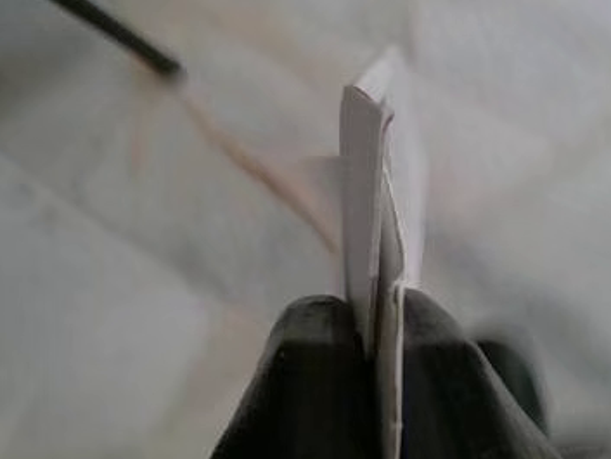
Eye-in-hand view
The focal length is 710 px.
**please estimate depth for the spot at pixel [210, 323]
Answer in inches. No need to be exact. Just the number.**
28

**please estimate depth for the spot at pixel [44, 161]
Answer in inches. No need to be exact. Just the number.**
32

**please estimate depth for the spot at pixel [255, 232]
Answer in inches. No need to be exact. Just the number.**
28

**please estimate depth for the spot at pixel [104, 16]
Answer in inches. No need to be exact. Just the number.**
27

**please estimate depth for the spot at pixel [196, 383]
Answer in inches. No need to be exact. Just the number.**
27

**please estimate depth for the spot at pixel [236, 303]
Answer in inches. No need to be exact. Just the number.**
27

